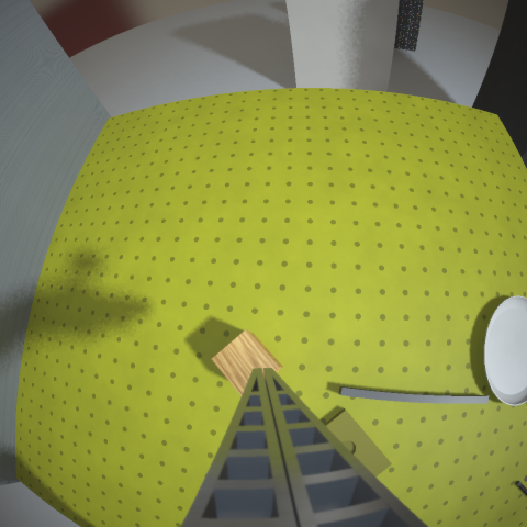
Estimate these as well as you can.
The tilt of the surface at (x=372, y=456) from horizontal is 0°.
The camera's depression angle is 68°.
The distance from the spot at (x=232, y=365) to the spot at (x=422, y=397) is 22 cm.
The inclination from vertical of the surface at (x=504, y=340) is 90°.
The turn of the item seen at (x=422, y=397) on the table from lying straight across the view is 11°.
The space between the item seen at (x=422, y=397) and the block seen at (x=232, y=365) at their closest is 7 cm.
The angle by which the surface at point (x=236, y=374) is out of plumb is 90°.
